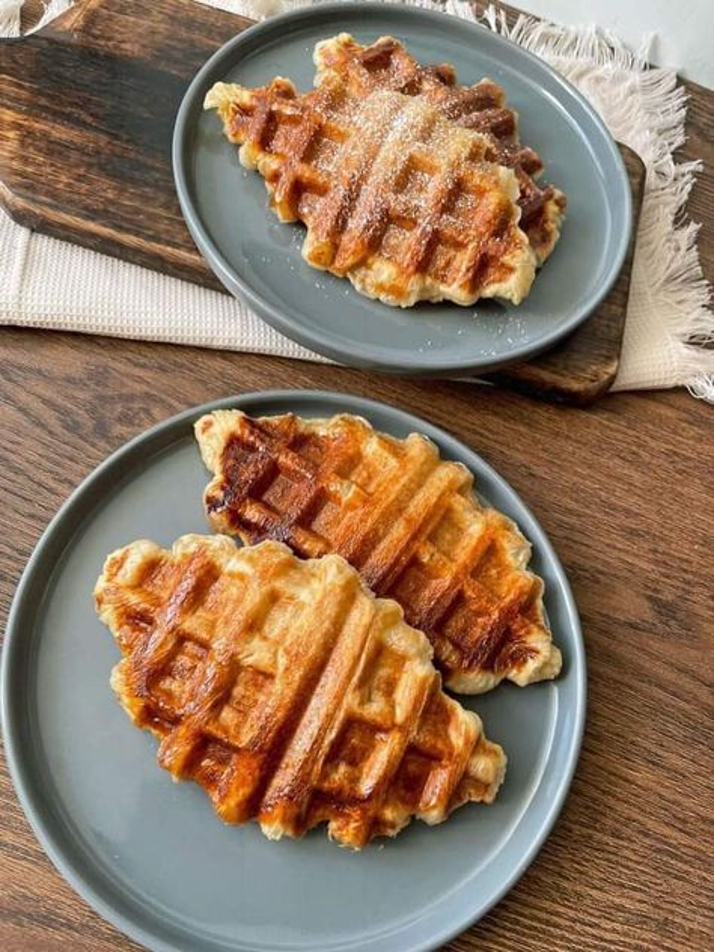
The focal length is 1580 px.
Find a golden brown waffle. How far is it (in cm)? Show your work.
Pixel: (288, 689)
Opposite edges: (101, 577), (490, 800)
Apparent size = √((490 − 101)² + (800 − 577)²) = 448 px
Real size ≈ 15.0 cm
Distance = focal length × real size ÷ apparent size = 1580 × 15.0 ÷ 448 = 52.9 cm
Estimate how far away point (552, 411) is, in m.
0.647
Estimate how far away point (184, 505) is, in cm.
58.6
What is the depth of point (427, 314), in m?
0.638
